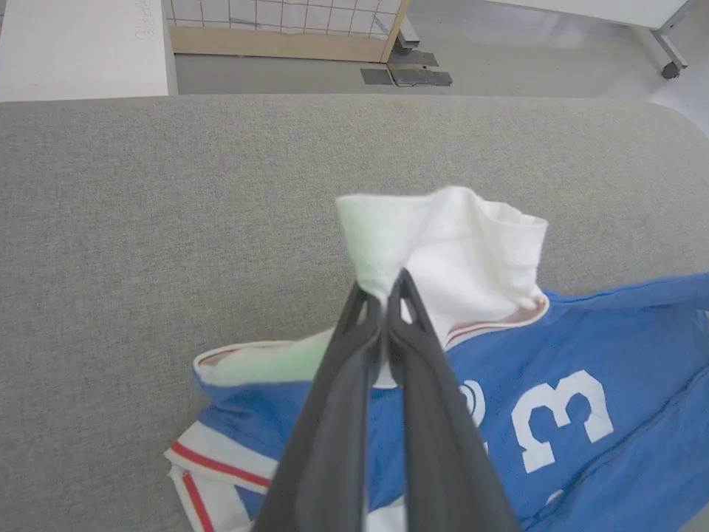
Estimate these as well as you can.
- depth at pixel (693,82): 130 centimeters
- depth to pixel (108,157): 25 centimeters
- distance from pixel (187,68) to pixel (71,422): 76 centimeters
- pixel (114,415) depth from viewpoint: 20 centimeters
- pixel (71,422) camera depth: 19 centimeters
- pixel (402,179) depth estimate: 30 centimeters
- depth of pixel (187,68): 74 centimeters
